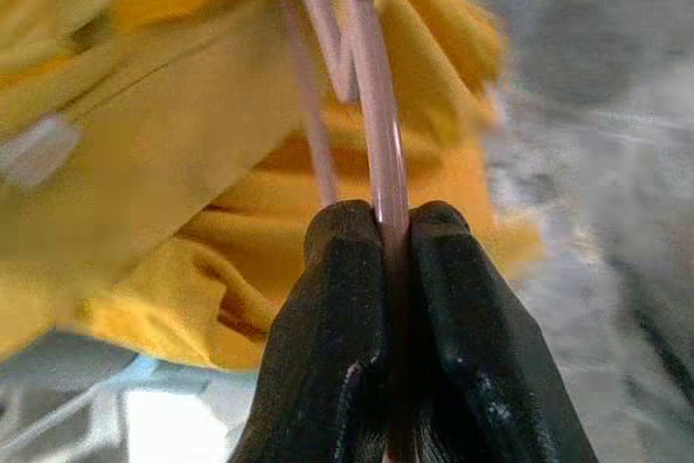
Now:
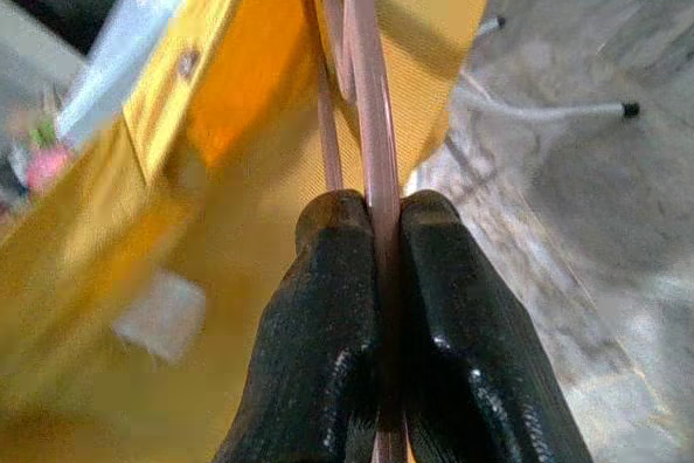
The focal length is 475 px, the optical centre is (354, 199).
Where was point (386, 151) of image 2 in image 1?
moved
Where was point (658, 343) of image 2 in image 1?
[581, 165]
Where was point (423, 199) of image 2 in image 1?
on the gripper
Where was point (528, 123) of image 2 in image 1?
out of view
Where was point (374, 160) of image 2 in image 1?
moved
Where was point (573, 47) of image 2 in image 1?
out of view
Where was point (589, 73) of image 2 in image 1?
out of view
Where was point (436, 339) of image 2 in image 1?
on the gripper
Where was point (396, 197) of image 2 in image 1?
on the gripper
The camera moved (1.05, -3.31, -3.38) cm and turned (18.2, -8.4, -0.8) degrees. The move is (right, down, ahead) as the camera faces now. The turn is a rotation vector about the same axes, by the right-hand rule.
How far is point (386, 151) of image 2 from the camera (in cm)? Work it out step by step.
Same point in image 1: it moved, so can't triangulate
Estimated depth ≈ 8.2 cm
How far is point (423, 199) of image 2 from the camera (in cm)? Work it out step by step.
Same point in image 1: it moves with the camera, so can't triangulate
Estimated depth ≈ 8.3 cm
